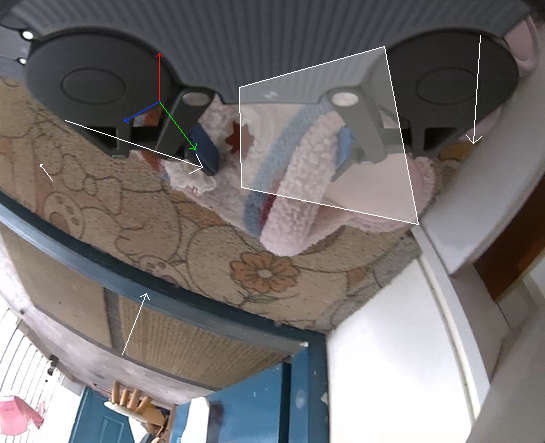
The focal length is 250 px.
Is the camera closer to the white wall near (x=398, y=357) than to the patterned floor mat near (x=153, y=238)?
Yes.
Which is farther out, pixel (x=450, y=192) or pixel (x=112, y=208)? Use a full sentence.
Between pixel (x=450, y=192) and pixel (x=112, y=208), the one lying at greater depth is pixel (x=112, y=208).
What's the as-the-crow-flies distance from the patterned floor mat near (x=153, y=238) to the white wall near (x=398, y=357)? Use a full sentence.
Between the patterned floor mat near (x=153, y=238) and the white wall near (x=398, y=357), the distance is 32.6 cm.
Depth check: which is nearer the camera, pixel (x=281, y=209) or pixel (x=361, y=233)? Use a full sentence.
Looking at pixel (x=281, y=209) and pixel (x=361, y=233), the camera sits closer to pixel (x=281, y=209).
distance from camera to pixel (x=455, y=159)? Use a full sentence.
Along the camera's viewing axis, pixel (x=455, y=159) is 20.1 cm out.
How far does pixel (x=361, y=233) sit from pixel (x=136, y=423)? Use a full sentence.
The estimated distance from pixel (x=361, y=233) to pixel (x=136, y=423) is 203.3 cm.
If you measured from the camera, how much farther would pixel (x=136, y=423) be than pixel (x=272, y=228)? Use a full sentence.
The range offset of pixel (x=136, y=423) beyond pixel (x=272, y=228) is 112.5 cm.
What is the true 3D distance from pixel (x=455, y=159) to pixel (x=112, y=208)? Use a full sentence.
The straight-line distance between pixel (x=455, y=159) and pixel (x=112, y=208) is 39.0 cm.
